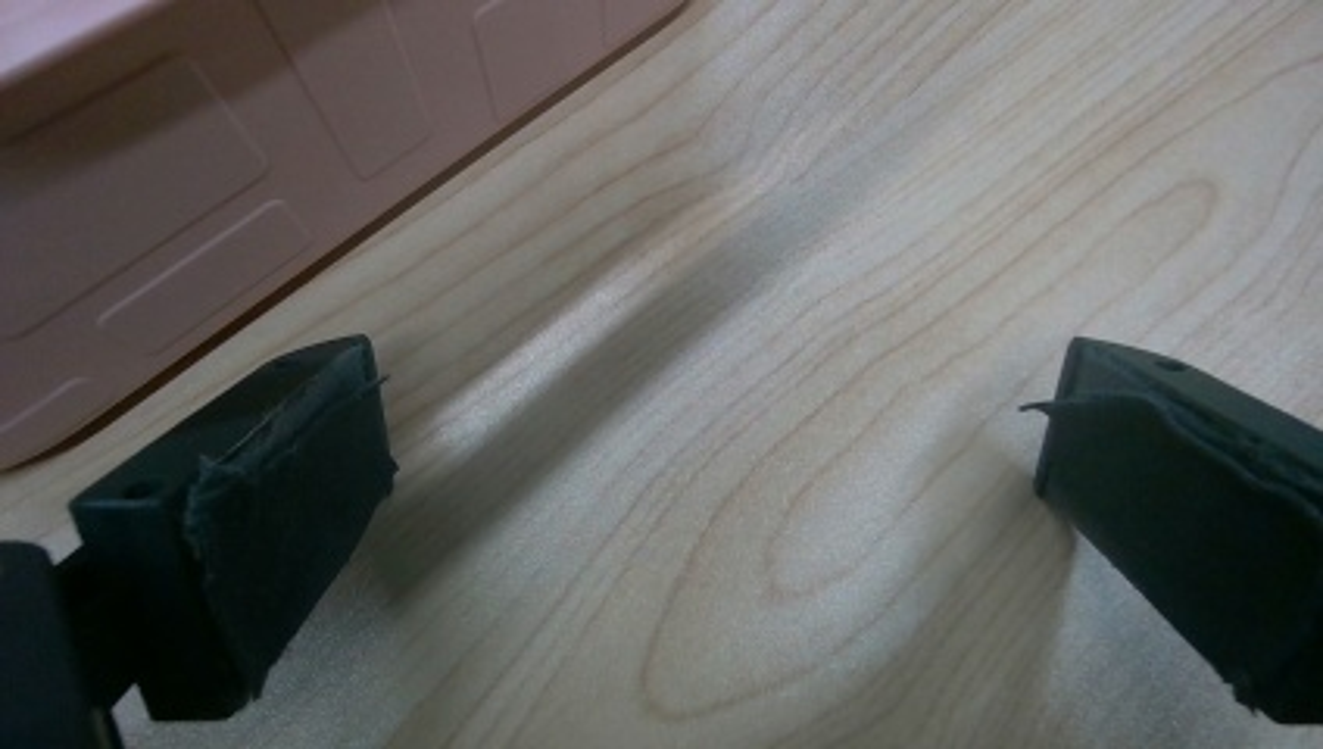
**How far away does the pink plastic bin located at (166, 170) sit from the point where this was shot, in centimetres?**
7.6

